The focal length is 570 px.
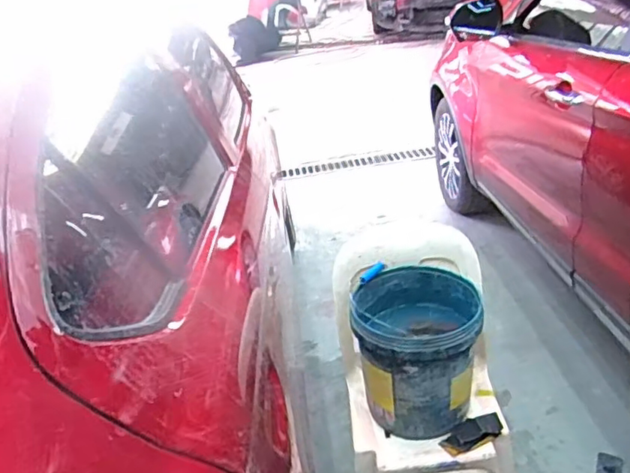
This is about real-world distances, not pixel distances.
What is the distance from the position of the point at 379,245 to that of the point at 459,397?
447 mm

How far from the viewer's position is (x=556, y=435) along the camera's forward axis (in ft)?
6.070

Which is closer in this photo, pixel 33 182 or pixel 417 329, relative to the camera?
pixel 33 182

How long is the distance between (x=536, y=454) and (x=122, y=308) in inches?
61.63

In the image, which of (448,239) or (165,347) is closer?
(165,347)

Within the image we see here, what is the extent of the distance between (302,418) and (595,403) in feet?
3.818

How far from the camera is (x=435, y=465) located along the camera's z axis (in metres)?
1.325

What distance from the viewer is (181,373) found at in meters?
0.674

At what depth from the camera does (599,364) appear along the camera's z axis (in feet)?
6.803

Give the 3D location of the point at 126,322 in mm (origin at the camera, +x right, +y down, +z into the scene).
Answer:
(-213, 97, 670)

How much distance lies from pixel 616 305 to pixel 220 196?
1260 mm

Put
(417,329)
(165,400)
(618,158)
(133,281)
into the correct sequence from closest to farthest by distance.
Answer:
(165,400), (133,281), (417,329), (618,158)

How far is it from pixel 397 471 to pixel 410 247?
561 mm

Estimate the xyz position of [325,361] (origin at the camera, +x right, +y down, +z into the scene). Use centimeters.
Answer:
(4.6, 50.2, 231.8)

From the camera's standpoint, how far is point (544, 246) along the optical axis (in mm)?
2119

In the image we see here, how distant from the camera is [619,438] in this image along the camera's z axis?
1.771 meters

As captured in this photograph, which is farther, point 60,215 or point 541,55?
point 541,55

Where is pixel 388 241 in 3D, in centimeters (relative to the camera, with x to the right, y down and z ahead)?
(20.6, 1.3, 155.4)

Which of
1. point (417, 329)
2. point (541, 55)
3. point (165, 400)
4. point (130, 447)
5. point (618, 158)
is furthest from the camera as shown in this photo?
point (541, 55)

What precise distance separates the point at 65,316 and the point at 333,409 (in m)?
1.663

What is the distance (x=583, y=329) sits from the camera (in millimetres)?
2349

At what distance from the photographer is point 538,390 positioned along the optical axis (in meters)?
2.062

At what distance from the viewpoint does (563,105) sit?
1.847 m
